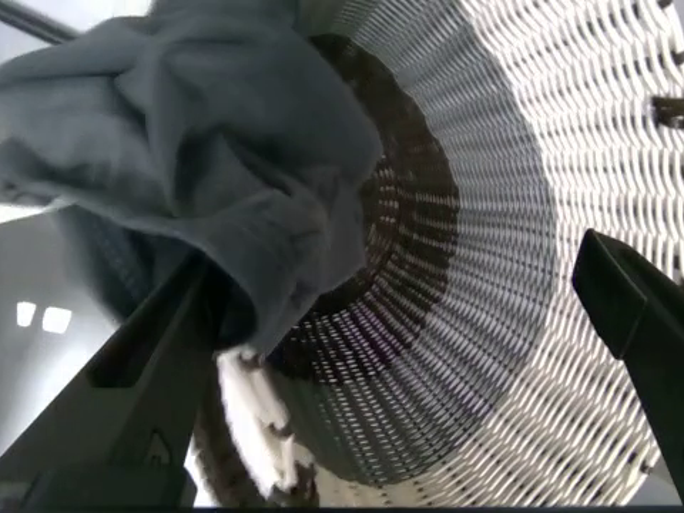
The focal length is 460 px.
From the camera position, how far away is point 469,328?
487 millimetres

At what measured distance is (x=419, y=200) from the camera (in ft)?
1.763

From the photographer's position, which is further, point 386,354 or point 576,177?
point 386,354

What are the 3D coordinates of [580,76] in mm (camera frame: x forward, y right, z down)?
(315, 170, -128)

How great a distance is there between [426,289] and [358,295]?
0.291 ft

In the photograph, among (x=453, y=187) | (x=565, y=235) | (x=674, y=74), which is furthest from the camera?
(x=453, y=187)

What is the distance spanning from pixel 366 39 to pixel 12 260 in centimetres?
44.3

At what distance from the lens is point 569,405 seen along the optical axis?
0.378 meters

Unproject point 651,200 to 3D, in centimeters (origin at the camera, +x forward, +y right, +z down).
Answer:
(31.3, 22.2, -4.0)

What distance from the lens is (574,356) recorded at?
383 mm

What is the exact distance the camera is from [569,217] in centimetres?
38.1

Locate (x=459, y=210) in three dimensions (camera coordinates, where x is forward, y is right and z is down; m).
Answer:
(0.498, 0.130, -0.051)

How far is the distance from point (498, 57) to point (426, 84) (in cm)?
8.6

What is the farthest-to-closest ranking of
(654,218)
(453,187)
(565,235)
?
(453,187)
(565,235)
(654,218)

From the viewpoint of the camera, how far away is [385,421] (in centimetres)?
49.0

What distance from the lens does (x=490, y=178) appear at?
441mm

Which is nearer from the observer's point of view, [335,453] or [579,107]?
[579,107]

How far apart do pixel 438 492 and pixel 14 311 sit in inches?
19.31

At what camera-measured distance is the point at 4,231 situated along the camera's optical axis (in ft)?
1.692

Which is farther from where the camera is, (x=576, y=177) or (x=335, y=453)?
(x=335, y=453)

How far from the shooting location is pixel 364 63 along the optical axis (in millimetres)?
452

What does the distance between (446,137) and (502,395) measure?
0.260 metres

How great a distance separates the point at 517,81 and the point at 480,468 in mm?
337
